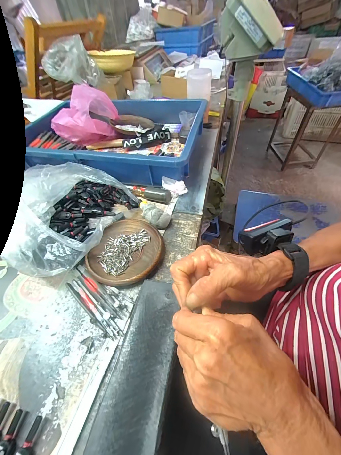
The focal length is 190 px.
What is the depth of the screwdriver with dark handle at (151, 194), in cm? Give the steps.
Endpoints: (132, 189), (171, 198)
Real size: about 7.7 cm
Apparent size = sqrt((171 - 132)^2 + (198 - 189)^2) = 40 px
Depth = focal length * real size / apparent size = 190 * 7.7 / 40 = 36.6 cm
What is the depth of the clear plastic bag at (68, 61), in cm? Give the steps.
Endpoints: (41, 66), (98, 66)
Real size: about 18.9 cm
Apparent size = 98 - 41 = 57 px
Depth = focal length * real size / apparent size = 190 * 18.9 / 57 = 63.0 cm
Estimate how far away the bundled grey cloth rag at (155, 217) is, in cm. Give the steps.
Endpoints: (139, 206), (168, 225)
Real size: about 6.1 cm
Apparent size = sqrt((168 - 139)^2 + (225 - 206)^2) = 35 px
Depth = focal length * real size / apparent size = 190 * 6.1 / 35 = 33.1 cm
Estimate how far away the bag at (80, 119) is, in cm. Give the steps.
Endpoints: (53, 116), (118, 116)
Real size: about 16.6 cm
Apparent size = 118 - 53 = 65 px
Depth = focal length * real size / apparent size = 190 * 16.6 / 65 = 48.5 cm
